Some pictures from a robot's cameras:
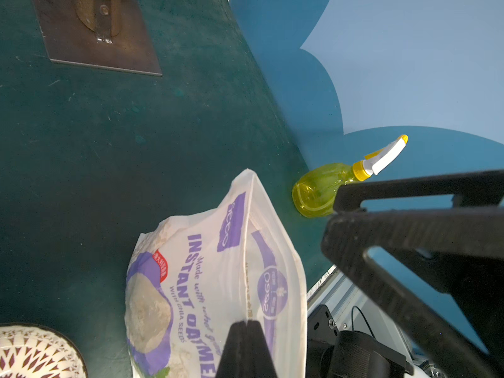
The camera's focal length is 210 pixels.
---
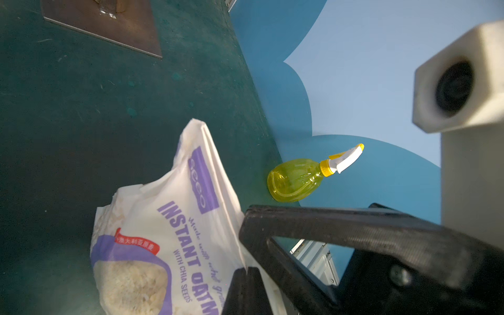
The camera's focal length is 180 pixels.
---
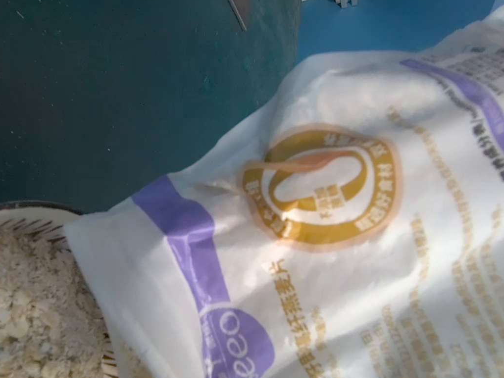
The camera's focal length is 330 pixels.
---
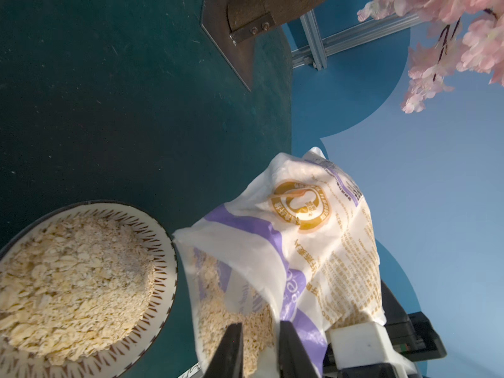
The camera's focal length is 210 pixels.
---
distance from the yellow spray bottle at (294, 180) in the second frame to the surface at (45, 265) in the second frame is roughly 37.2 cm
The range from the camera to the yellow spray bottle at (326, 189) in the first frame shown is 39.9 cm.
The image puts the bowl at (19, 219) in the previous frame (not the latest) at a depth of 9.5 cm.
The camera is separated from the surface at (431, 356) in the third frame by 9.0 cm.
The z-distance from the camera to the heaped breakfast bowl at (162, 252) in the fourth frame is 18.3 cm.
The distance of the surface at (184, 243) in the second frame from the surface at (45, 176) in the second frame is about 19.0 cm.
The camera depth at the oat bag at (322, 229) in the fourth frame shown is 13.0 cm.
